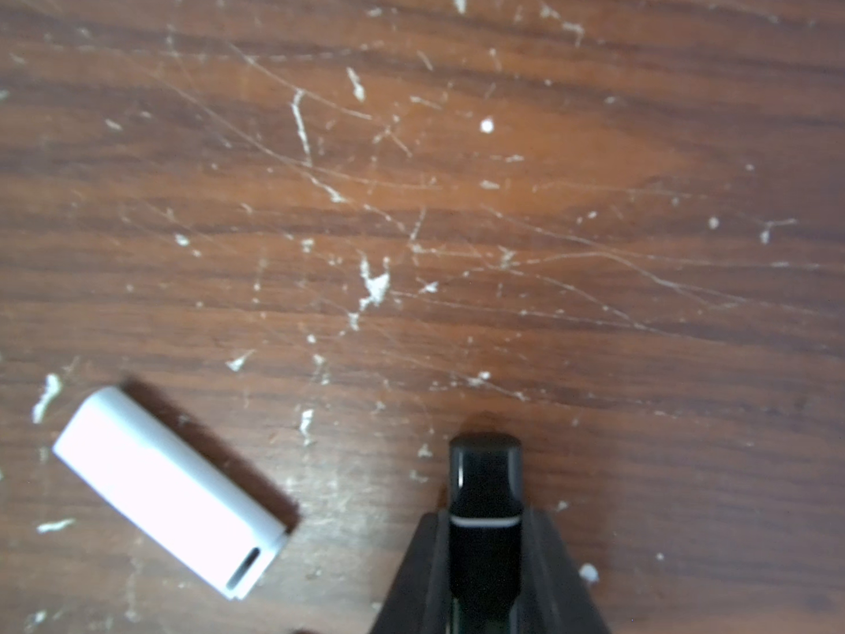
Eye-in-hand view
How far away does the white usb flash drive sit from the point where this was shot in millimeters? A rough figure will do. Answer: Roughly 99mm
How long is the white usb flash drive physically in millimeters? A rough figure will do. Answer: Roughly 60mm
